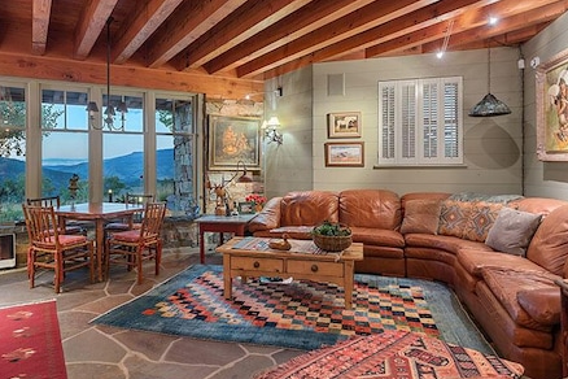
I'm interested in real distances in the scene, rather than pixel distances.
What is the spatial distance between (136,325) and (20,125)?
130 inches

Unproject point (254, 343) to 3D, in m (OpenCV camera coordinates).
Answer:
(-0.22, 1.07, 2.69)

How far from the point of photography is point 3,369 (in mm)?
2150

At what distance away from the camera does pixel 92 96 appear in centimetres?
497

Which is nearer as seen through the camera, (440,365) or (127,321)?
(440,365)

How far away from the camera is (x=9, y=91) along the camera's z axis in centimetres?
444

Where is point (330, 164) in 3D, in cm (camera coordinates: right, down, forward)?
(63, -37, 564)

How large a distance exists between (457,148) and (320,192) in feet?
5.95

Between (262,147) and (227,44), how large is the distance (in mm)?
2139

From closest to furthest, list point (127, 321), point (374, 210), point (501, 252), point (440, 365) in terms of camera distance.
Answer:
point (440, 365)
point (127, 321)
point (501, 252)
point (374, 210)

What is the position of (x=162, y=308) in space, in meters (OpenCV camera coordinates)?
(-1.07, 1.03, 3.25)

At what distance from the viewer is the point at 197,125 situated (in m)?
5.77

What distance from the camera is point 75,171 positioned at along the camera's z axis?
16.2 feet

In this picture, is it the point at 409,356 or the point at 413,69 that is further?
the point at 413,69

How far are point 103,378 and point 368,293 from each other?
253cm

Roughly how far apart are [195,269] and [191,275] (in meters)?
0.27

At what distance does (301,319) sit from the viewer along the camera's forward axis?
3147 millimetres

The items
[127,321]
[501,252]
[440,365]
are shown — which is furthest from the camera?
[501,252]

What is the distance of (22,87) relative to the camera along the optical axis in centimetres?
450

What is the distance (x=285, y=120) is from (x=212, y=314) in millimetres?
3585

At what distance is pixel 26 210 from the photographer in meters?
3.64

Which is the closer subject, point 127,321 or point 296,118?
point 127,321

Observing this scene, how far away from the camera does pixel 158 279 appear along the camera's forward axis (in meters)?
4.08
